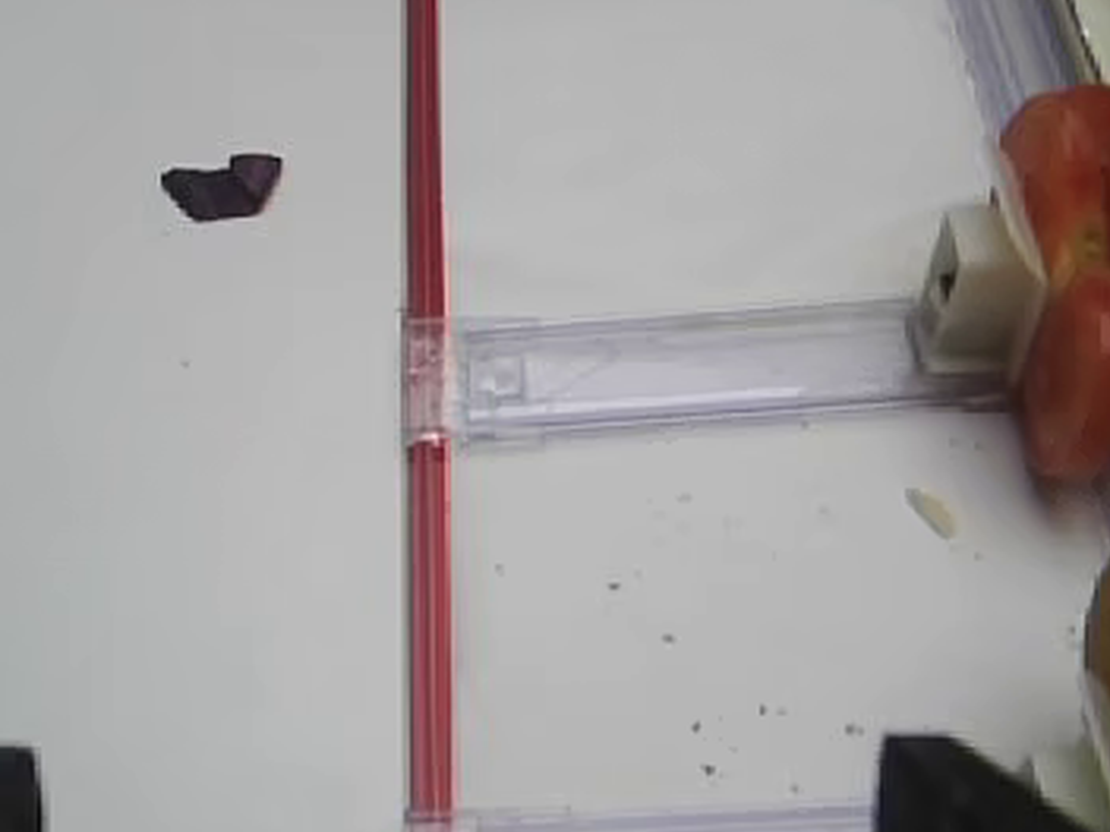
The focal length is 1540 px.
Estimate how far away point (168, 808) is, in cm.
35.0
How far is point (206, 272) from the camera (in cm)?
43.7
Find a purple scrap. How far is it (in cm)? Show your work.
Pixel: (225, 187)
Edges: (171, 201), (279, 179)
Size in the image = sqrt((279 - 171)^2 + (201 - 179)^2) = 110 px
Physical size: about 3.2 cm
Depth = focal length * physical size / size in the image = 1540 * 3.2 / 110 = 44.8 cm
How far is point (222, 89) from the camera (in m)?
0.477
